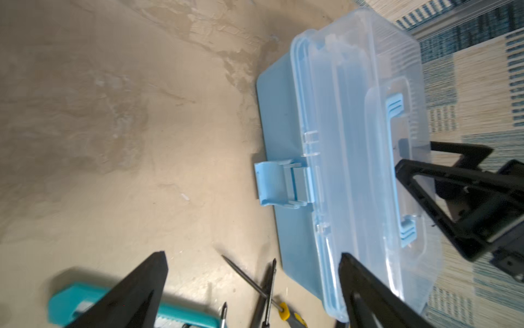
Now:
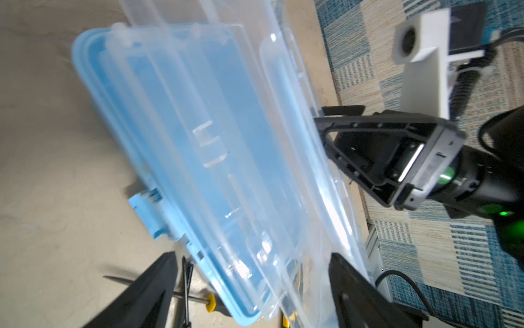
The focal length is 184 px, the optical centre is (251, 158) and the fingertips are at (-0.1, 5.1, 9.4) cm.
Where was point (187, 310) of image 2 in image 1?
[269, 311]
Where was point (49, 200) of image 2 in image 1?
[199, 180]
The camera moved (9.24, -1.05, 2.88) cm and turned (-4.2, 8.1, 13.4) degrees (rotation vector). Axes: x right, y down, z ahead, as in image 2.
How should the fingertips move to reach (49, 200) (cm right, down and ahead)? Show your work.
In image 1: (199, 180)
Lens distortion: small
With the camera's turn undone = (199, 180) rotated by (4.2, -8.1, -13.4) degrees = (176, 182)
Parallax in x = 176 − 49 = 127 px
Pixels from centre = 176 − 251 = -75 px
Depth = (focal length × move right − pixels from centre × move ahead) ÷ parallax = (184 × 9.24 − (-75) × 2.88) ÷ 127 = (1700.16 − (-216)) ÷ 127 = 1916.16 ÷ 127 = 15.1 cm
Right of the camera ≈ -16.7 cm
Down from the camera ≈ 3.3 cm
From the fingertips = (right, down, depth) − fingertips = (-16.7, 3.3, 15.1) − (-0.1, 5.1, 9.4) = (-16.6, -1.8, 5.7) cm
Between the fingers? no
